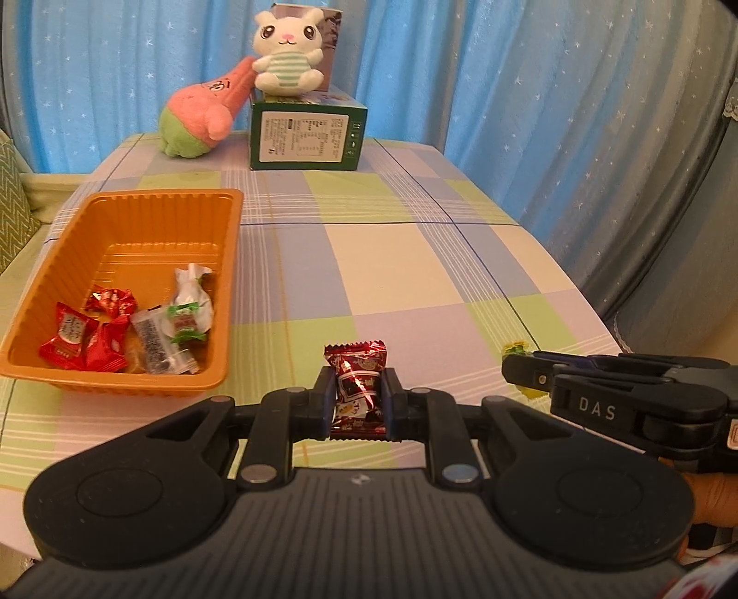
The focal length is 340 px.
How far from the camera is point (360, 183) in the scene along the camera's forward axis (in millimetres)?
599

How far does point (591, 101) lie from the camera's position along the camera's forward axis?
760 millimetres

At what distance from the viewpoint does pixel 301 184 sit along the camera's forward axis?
553mm

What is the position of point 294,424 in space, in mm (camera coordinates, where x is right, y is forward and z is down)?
(-19, 93, 38)

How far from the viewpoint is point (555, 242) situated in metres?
1.151

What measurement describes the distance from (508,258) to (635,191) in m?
0.830

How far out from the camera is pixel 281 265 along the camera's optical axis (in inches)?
15.87

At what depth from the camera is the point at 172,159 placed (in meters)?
0.560

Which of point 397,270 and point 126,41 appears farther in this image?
point 126,41

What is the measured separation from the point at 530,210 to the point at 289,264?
1002 mm

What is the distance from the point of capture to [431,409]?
91 millimetres

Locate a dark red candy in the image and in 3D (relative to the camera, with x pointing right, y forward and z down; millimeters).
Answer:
(358, 383), at (-1, 147, 40)

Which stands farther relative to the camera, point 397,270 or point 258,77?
point 258,77

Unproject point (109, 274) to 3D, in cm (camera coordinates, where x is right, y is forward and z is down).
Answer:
(-29.9, 33.1, -2.0)

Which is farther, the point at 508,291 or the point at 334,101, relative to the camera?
the point at 334,101

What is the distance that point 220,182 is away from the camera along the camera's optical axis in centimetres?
51.8

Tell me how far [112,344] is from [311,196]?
37.0 centimetres

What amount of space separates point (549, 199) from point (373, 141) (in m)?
0.668

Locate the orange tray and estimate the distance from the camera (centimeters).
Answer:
(139, 217), 36.0 centimeters
